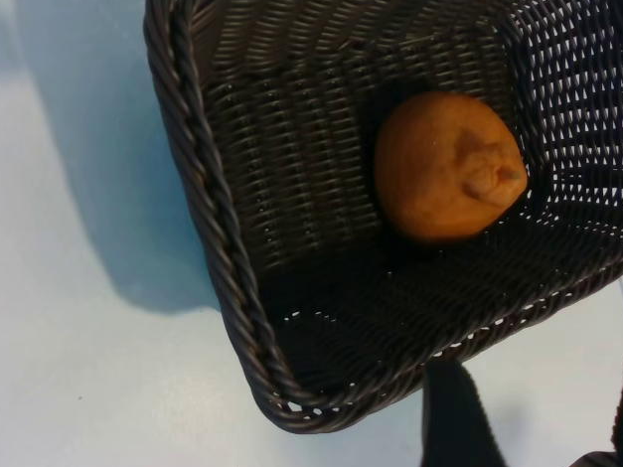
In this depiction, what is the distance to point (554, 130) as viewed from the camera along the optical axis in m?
0.36

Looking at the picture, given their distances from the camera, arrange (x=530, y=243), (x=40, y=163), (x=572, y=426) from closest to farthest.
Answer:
1. (x=40, y=163)
2. (x=530, y=243)
3. (x=572, y=426)

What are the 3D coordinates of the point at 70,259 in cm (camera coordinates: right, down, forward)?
(-12.4, 1.3, 26.8)

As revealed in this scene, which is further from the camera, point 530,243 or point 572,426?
point 572,426

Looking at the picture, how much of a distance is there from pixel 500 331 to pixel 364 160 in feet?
0.42

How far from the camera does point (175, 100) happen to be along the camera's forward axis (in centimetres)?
19.3

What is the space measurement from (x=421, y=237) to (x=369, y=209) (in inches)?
1.48

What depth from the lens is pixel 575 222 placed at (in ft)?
1.15

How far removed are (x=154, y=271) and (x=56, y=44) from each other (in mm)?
126

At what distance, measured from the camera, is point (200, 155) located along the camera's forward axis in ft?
0.64

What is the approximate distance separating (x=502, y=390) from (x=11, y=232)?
35.2 centimetres

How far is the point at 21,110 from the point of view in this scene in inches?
9.79

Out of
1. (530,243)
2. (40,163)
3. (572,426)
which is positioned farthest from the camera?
(572,426)

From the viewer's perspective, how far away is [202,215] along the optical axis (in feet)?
0.65

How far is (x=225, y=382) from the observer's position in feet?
1.05

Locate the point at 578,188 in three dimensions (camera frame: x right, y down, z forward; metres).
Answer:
(0.186, -0.032, 0.357)

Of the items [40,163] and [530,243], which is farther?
[530,243]

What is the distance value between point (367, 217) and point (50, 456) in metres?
0.22

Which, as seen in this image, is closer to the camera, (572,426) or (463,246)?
(463,246)

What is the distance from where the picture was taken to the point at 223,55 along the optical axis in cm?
26.1

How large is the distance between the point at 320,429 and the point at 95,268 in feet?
0.47

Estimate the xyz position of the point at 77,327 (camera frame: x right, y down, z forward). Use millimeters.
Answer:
(-123, 49, 274)

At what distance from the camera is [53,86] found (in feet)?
0.83
